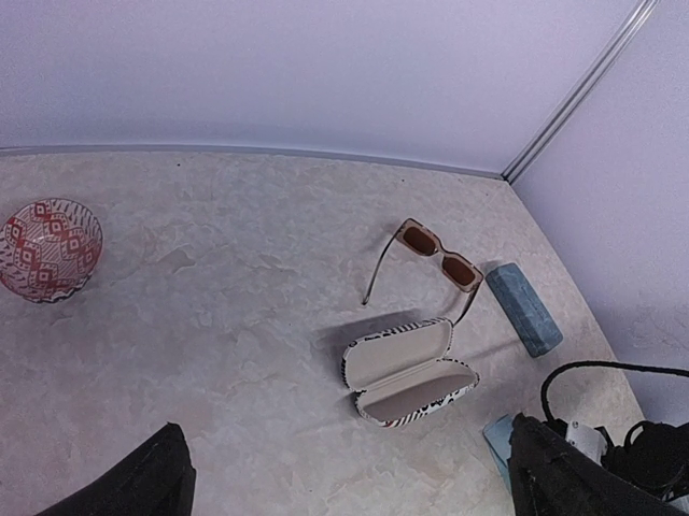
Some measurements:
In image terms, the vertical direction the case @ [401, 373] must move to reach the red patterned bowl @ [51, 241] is up.
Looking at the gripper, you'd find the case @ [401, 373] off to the right in this shot.
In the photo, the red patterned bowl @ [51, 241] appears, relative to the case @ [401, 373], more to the left.
